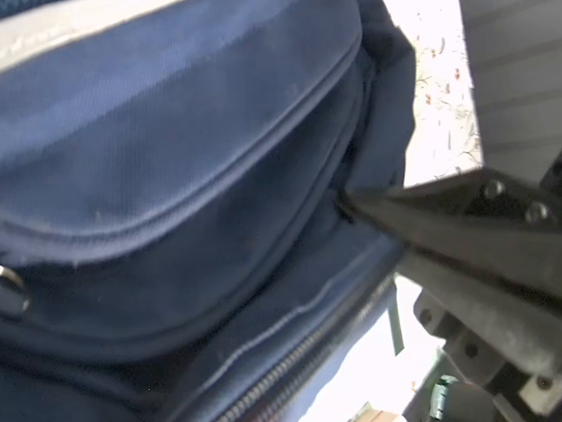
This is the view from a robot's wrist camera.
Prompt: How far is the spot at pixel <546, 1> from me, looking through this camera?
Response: about 0.624 m

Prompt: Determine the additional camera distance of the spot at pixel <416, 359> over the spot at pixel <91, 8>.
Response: about 0.399 m

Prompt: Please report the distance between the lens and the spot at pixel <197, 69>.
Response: about 0.110 m

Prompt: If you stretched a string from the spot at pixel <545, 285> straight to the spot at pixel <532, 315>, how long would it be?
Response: about 0.010 m

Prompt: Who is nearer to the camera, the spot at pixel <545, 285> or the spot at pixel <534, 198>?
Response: the spot at pixel <545, 285>

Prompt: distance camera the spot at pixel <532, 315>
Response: about 0.151 m

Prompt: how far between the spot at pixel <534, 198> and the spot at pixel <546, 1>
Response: about 0.559 m

